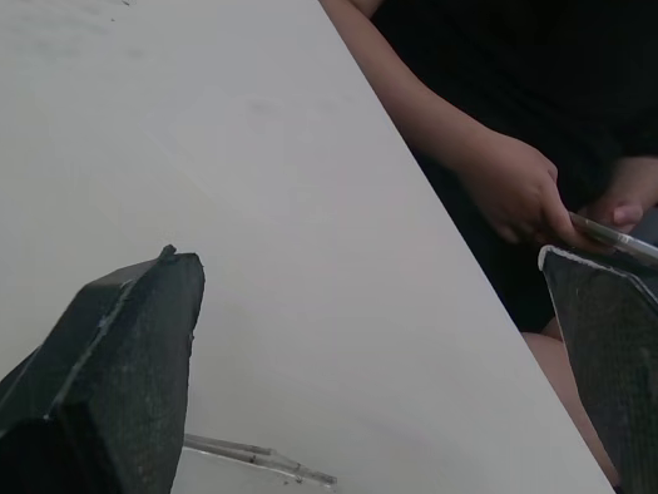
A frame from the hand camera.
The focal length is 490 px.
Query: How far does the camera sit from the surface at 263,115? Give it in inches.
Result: About 9.6 in
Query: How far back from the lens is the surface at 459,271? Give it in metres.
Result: About 0.205 m
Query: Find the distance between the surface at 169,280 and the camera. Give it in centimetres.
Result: About 8.3 cm
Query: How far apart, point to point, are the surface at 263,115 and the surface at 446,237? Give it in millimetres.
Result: About 107 mm
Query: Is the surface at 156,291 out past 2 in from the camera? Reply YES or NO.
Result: YES
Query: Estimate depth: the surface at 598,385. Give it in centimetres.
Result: About 7.8 cm
